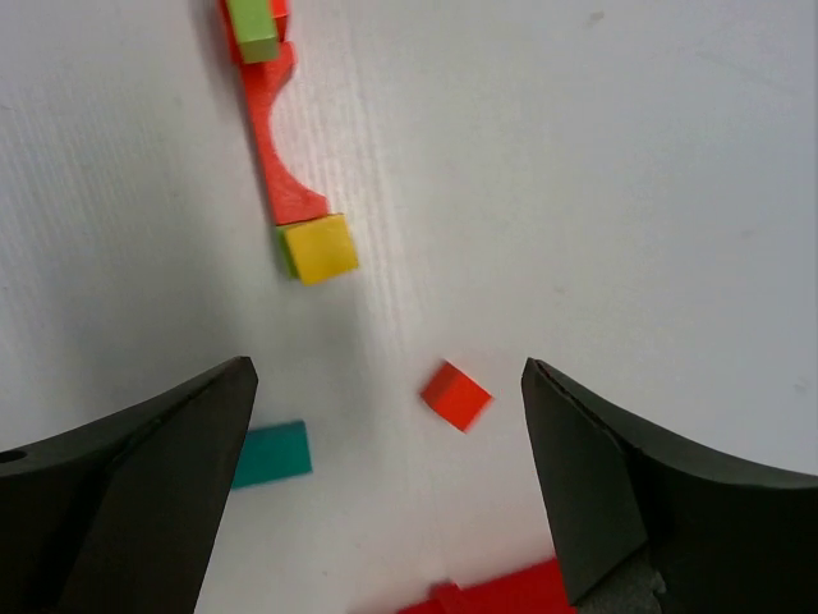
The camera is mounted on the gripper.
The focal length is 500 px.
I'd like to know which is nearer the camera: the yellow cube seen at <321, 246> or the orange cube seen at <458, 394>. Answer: the yellow cube
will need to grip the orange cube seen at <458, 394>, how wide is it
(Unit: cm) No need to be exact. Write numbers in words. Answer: four centimetres
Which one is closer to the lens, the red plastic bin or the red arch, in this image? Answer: the red arch
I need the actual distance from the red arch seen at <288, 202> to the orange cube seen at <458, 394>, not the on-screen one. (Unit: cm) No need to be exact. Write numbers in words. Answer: thirteen centimetres
